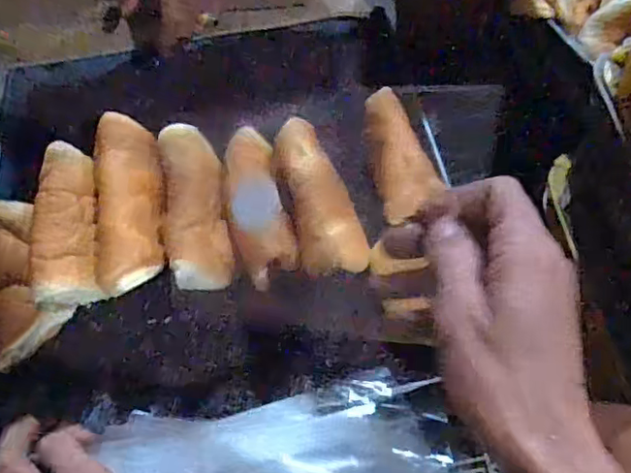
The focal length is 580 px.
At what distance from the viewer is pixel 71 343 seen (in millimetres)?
514

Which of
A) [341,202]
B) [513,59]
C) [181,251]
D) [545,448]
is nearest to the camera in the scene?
[545,448]

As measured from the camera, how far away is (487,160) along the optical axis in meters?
0.640

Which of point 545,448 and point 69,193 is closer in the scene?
point 545,448

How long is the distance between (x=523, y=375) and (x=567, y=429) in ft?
0.079

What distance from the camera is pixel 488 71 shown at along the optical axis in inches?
24.81

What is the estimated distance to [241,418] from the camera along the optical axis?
0.438m

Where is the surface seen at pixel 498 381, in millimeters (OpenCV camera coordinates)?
(71, 56, 224)

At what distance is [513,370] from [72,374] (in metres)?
0.414

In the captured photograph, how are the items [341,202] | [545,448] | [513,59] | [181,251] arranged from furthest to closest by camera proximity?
[513,59] > [341,202] > [181,251] > [545,448]

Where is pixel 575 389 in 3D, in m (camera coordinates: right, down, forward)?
(0.101, 0.060, 0.225)

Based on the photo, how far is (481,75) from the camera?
2.086 feet

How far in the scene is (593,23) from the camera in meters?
0.559

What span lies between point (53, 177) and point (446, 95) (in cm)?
41.2

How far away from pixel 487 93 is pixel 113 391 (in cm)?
48.2

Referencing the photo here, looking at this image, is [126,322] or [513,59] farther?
[513,59]

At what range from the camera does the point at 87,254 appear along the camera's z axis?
50.0cm

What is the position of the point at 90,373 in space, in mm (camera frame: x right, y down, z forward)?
(-198, 121, 513)

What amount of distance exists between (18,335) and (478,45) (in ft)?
1.752

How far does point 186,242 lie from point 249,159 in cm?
9.4

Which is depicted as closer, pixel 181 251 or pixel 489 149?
pixel 181 251

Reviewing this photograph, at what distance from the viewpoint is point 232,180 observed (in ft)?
1.650

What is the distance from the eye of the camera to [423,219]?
287 mm
